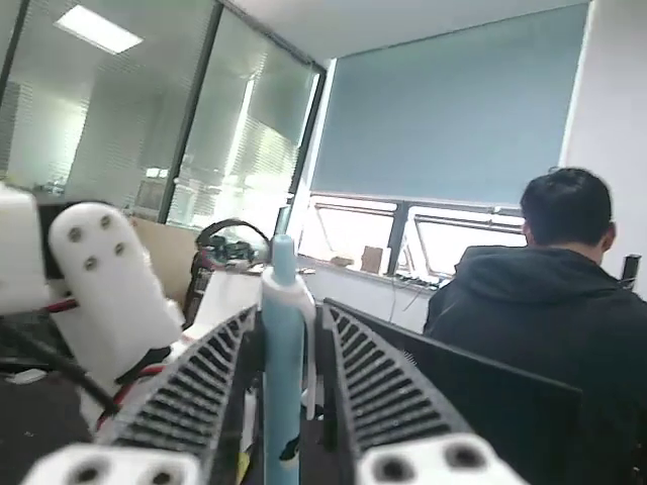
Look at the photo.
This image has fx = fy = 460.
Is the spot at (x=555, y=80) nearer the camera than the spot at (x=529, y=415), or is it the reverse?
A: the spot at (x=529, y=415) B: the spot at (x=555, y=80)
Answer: A
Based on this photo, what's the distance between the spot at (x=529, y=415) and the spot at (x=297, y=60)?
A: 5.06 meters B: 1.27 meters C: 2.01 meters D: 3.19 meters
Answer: D
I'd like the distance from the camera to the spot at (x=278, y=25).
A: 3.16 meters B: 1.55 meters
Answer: A
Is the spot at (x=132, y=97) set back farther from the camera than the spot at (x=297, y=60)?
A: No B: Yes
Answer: A
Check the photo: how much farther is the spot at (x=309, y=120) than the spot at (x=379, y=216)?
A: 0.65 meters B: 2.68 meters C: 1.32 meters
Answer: A
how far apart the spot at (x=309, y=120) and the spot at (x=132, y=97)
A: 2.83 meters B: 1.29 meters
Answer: B
